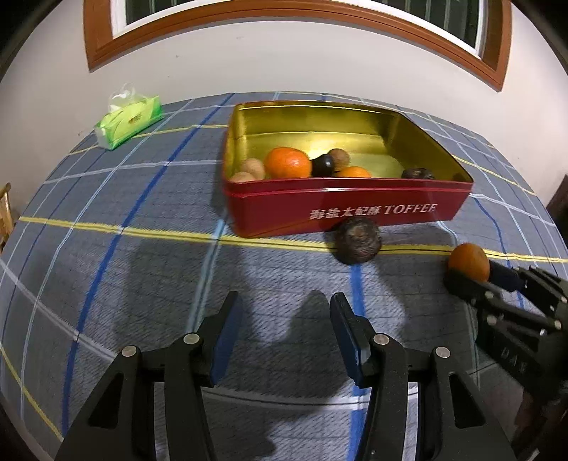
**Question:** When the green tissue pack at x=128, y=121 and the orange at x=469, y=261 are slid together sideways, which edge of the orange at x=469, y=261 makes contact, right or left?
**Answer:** Left.

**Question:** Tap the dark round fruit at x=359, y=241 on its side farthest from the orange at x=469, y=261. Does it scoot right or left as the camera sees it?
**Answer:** Right.

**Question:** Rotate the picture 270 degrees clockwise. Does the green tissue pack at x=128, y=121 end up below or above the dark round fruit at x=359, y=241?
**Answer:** Below.

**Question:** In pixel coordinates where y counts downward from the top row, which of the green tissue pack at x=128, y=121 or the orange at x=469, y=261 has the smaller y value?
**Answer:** The green tissue pack.

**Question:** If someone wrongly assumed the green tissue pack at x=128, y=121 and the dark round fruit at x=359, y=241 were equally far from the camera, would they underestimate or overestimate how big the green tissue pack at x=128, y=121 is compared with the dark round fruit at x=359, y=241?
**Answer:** Underestimate.

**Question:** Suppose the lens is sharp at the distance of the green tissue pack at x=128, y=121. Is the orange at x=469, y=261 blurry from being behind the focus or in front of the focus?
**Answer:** In front of the focus.

